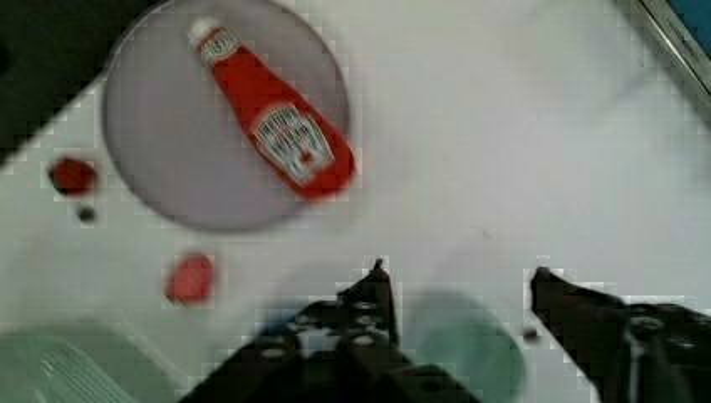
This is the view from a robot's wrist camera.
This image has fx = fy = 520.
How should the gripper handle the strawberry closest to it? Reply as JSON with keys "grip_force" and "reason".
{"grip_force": "light", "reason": "if it's a real strawberry it is soft and would bruise or crush easily"}

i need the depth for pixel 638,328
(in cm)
12.1

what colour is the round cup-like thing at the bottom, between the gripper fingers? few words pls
Pale green

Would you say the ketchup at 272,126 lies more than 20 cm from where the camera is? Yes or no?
Yes

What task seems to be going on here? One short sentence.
A robot gripper seems to be picking or placing items on a white tabletop, though the exact step isn't clear.

